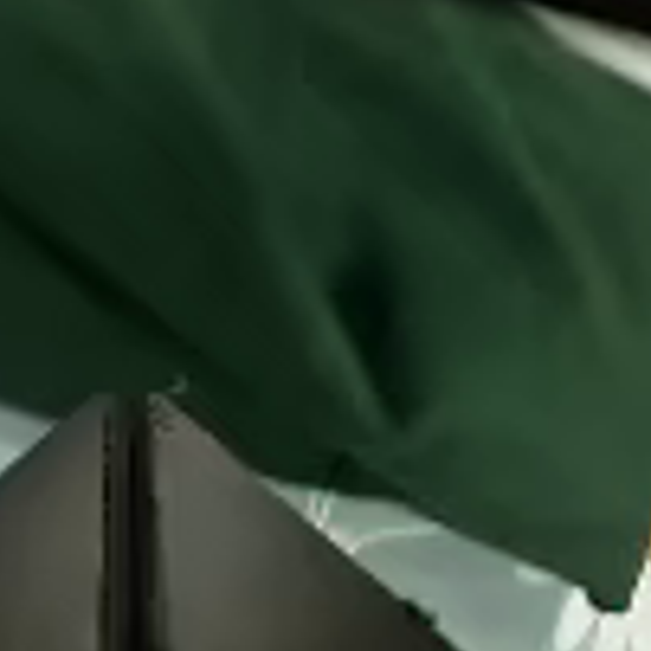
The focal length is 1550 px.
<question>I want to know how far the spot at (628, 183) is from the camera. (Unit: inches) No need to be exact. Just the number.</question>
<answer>20</answer>
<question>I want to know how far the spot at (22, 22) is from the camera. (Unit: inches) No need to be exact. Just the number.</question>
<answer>15</answer>
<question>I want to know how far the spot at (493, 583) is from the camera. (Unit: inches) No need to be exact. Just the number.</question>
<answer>19</answer>
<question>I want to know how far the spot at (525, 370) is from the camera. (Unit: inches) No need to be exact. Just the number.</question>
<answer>18</answer>
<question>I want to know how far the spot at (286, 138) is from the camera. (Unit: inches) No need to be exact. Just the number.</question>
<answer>16</answer>
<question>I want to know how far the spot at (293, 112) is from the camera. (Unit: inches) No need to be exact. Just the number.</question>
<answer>17</answer>
